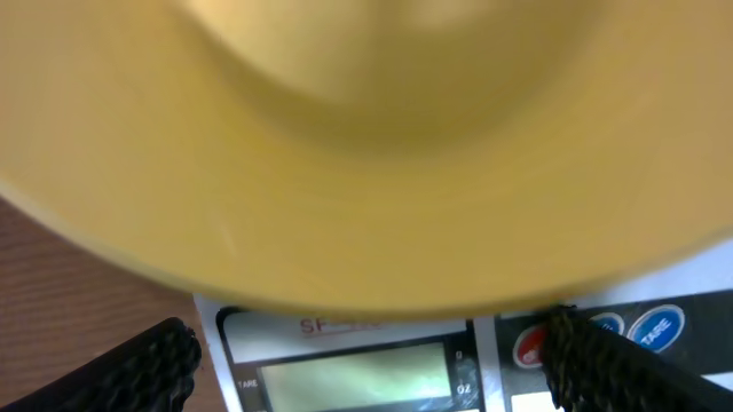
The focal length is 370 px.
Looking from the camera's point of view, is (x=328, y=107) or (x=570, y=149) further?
(x=328, y=107)

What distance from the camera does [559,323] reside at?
0.286 ft

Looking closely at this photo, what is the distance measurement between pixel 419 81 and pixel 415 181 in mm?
30

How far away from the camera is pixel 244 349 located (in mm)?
103

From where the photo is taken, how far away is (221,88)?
0.073 meters

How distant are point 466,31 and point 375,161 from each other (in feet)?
0.117

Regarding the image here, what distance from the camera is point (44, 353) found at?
13.0 cm

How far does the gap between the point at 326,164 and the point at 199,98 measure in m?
0.026

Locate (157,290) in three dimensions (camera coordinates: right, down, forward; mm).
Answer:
(-72, 28, 124)

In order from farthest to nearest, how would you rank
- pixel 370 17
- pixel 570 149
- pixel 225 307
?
pixel 225 307 → pixel 370 17 → pixel 570 149

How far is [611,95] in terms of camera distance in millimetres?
61

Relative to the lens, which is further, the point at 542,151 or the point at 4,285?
the point at 4,285

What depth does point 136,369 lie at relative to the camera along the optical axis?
0.241 feet

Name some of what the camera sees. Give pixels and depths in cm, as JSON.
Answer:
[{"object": "scale", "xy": [356, 335], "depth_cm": 10.0}, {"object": "bowl", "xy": [367, 172], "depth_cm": 6.6}]

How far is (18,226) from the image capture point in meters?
0.126

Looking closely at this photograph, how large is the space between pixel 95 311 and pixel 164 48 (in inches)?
4.14

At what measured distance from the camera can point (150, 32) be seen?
0.066 meters

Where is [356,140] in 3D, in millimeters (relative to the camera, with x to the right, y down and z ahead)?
(-3, -14, 78)
